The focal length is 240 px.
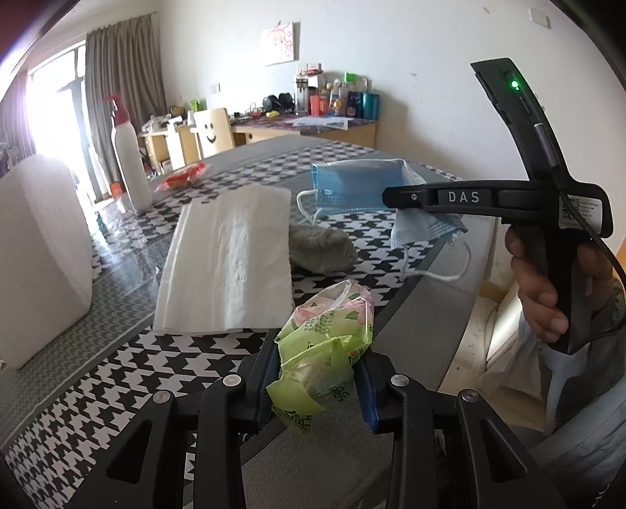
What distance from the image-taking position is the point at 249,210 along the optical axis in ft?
0.50

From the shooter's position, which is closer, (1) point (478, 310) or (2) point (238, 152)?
(2) point (238, 152)

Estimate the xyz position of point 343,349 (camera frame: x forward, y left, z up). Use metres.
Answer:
(0.087, -0.011, -0.029)

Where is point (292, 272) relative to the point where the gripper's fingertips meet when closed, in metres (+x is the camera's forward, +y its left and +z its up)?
(0.046, 0.016, 0.035)

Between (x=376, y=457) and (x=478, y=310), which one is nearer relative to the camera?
(x=376, y=457)

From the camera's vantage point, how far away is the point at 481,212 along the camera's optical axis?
89 mm

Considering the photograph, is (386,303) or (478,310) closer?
(386,303)

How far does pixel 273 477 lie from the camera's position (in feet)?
0.27

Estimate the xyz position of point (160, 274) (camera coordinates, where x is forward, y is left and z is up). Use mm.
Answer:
(186, 139, -1)

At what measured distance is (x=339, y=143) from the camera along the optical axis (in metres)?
0.53

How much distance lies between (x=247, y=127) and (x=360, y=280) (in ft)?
3.05

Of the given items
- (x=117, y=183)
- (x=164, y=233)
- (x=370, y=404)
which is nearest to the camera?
(x=370, y=404)

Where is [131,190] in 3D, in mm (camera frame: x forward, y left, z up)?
(259, 265, 119)

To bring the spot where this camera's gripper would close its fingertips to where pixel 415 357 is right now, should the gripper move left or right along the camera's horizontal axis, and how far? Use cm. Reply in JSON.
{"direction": "right", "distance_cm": 6.1}

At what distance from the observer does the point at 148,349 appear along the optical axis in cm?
13.1

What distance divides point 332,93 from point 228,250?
123.2cm

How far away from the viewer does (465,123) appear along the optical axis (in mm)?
744

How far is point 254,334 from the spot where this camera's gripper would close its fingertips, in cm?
4.1

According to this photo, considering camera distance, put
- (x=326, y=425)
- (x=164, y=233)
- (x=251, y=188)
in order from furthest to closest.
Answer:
1. (x=164, y=233)
2. (x=251, y=188)
3. (x=326, y=425)

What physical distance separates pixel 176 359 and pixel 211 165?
1.354 feet

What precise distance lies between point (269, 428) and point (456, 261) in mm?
203

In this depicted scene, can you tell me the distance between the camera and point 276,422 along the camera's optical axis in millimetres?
104

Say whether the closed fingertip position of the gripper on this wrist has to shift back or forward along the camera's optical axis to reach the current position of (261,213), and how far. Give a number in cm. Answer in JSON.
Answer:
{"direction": "forward", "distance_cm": 2.4}

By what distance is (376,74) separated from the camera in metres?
0.85

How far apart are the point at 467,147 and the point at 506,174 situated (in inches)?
8.42

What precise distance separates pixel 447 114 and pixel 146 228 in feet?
3.78

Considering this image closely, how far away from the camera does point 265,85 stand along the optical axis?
1.28 metres
